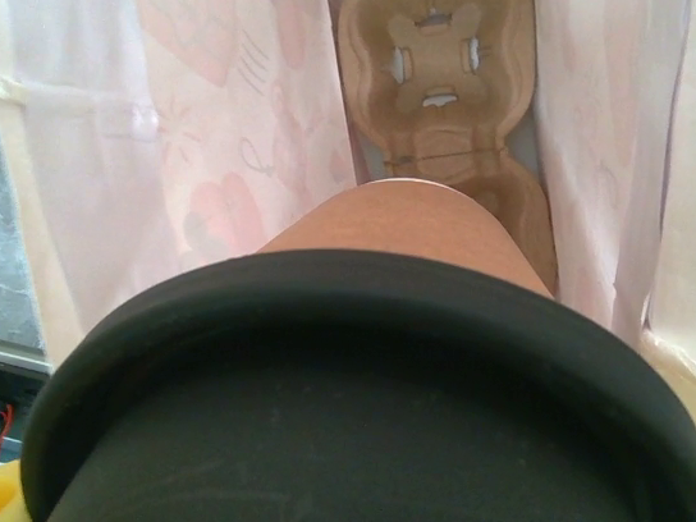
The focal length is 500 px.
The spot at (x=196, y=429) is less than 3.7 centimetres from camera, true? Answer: no
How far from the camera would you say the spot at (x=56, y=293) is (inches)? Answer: Around 4.6 inches.
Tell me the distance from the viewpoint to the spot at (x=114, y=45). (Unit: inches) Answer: Its depth is about 5.2 inches.
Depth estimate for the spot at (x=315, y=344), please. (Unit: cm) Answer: It's 5.2 centimetres away.
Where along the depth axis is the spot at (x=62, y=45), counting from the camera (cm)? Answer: 11.6 centimetres, roughly.
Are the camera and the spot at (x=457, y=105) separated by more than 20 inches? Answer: no
